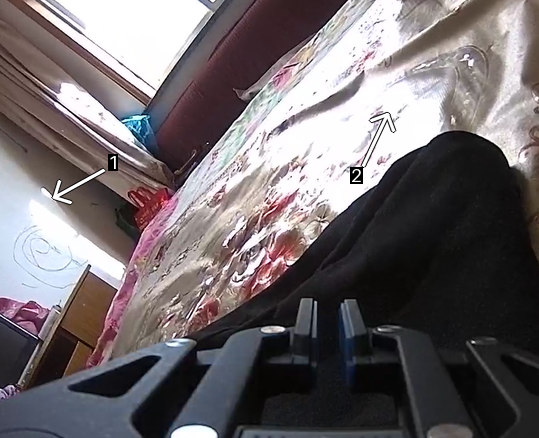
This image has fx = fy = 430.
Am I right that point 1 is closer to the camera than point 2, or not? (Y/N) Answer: N.
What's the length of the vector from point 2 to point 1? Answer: Around 8.6 ft.
